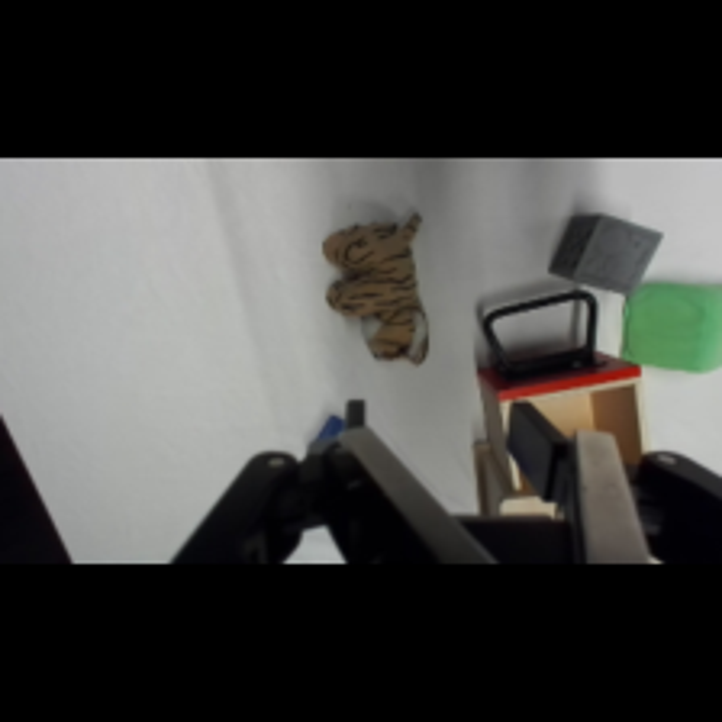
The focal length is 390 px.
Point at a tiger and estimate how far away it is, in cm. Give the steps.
Pixel: (378, 291)
Opposite edges: (371, 223), (379, 358)
Span in pixels = √((379 − 371)² + (358 − 223)²) = 135 px
True span ≈ 12.1 cm
Distance from the camera = focal length × true span ÷ span in pixels = 390 × 12.1 ÷ 135 = 35.0 cm
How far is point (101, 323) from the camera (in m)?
0.42
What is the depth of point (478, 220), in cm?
37.3
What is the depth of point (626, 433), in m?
0.36
